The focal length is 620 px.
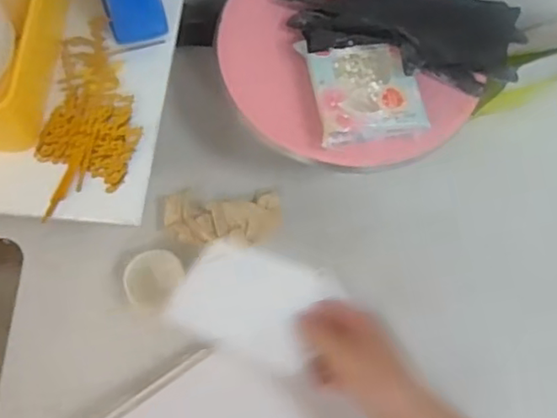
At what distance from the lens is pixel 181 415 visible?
58.5cm

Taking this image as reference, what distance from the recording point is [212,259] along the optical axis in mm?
584

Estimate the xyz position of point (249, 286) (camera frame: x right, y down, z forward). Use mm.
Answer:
(-27, 72, 582)

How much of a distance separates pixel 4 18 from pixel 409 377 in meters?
0.462

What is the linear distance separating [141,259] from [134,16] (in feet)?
0.868

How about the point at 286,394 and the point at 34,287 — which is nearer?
the point at 286,394

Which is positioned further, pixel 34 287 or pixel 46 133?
pixel 34 287

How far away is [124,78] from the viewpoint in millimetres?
642

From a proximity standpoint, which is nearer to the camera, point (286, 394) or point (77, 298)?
point (286, 394)

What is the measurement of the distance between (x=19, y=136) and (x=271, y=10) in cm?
29.9

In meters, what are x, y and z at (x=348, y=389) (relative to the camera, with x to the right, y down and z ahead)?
(0.058, 0.150, 0.519)

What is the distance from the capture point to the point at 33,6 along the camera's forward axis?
1.897 feet

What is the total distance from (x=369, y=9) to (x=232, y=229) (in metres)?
0.292

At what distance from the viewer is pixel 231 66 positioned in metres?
0.667

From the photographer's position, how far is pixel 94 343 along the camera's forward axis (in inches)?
26.72

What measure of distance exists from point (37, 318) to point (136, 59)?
304 mm

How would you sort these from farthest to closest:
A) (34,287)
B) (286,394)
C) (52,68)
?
1. (34,287)
2. (52,68)
3. (286,394)

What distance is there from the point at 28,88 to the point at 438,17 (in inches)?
16.90

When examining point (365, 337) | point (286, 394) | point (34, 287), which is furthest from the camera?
point (34, 287)

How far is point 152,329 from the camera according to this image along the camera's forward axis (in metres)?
0.691

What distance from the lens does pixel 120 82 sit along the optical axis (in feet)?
2.104

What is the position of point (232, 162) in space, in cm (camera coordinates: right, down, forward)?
(-5.9, -6.0, 79.5)

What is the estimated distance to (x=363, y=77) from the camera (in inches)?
25.10
